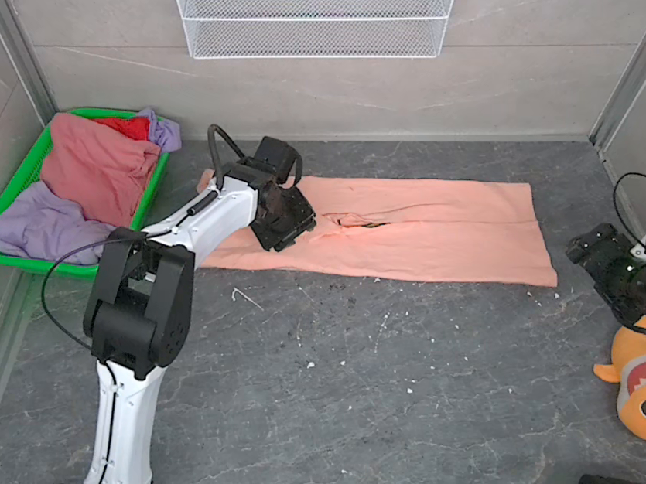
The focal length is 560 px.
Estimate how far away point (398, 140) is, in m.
1.237
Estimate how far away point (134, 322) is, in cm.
56.9
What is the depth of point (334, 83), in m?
1.153
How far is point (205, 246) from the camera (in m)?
0.638
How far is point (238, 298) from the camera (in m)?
0.988
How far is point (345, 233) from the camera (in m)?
1.058
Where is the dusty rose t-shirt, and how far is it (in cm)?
(104, 171), 107.0 cm
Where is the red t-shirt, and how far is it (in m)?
(138, 127), 1.077 m
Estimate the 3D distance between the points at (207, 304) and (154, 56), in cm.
49.0
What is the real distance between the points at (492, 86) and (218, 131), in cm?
60.3
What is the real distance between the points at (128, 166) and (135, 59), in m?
0.230
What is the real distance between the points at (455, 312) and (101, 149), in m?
0.704
